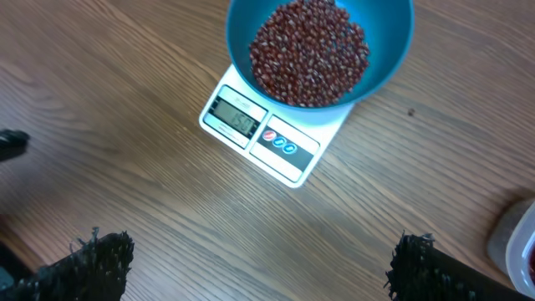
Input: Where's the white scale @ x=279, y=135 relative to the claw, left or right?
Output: It's right for the white scale @ x=279, y=135.
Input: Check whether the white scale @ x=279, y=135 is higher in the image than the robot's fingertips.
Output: Yes.
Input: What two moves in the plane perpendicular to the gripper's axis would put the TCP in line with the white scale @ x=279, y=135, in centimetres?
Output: Move 1.5 cm right and 4.7 cm down.
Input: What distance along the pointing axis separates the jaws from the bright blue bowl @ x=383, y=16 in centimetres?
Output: Approx. 22.9 cm.
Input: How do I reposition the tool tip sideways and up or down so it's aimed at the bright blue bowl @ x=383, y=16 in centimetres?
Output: 11.6 cm right and 8.0 cm up.
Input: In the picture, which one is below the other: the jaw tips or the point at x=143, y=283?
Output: The point at x=143, y=283 appears below the jaw tips in the picture.
